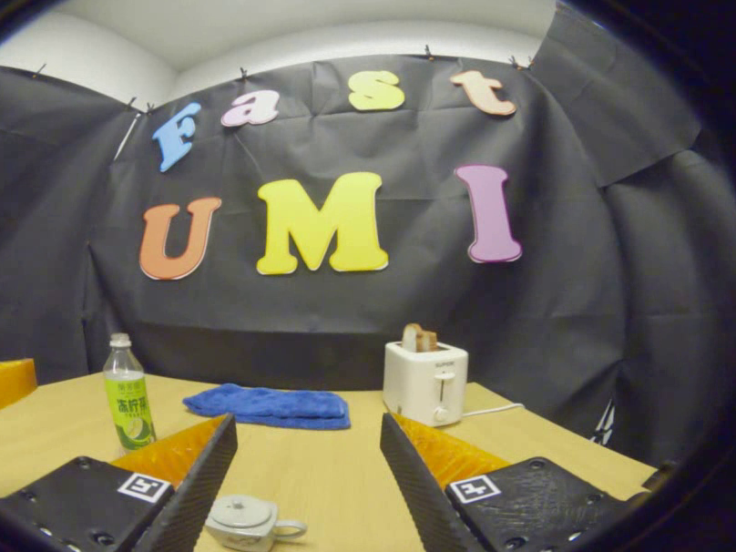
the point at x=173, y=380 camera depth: 67 cm
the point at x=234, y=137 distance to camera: 86 cm
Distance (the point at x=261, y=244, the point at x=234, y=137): 51 cm
